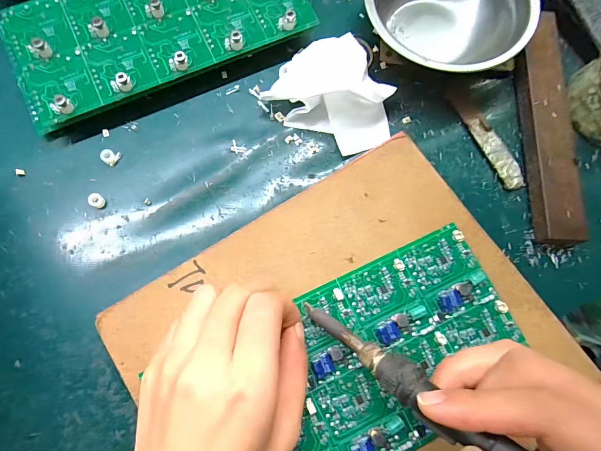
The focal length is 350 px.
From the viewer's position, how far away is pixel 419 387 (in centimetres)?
17.0

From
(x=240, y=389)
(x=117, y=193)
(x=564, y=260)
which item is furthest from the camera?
(x=564, y=260)

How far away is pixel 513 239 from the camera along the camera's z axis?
0.284 meters

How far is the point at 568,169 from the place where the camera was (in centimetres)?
28.9

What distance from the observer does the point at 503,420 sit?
0.471 feet

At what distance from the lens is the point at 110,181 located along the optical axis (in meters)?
0.256

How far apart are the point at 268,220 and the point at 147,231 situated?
91 mm

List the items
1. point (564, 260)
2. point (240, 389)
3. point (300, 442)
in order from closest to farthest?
point (240, 389), point (300, 442), point (564, 260)

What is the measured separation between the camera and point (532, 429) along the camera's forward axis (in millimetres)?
140

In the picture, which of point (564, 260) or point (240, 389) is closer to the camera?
point (240, 389)

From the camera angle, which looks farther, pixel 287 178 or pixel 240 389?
pixel 287 178

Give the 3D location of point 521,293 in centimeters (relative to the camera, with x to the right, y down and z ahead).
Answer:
(14.8, 4.6, 25.5)

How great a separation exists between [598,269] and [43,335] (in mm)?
403

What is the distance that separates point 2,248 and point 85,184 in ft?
0.242

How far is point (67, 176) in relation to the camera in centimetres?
25.3

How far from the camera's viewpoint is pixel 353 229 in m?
0.253

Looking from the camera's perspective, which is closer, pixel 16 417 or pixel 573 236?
pixel 16 417

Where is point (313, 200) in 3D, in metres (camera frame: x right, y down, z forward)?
(0.008, -0.018, 0.257)

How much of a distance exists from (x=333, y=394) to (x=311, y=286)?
0.218 feet

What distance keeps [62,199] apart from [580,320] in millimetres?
682

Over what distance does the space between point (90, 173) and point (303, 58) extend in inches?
7.57

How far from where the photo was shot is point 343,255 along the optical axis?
0.248m

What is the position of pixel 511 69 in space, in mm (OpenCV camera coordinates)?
(177, -132, 317)
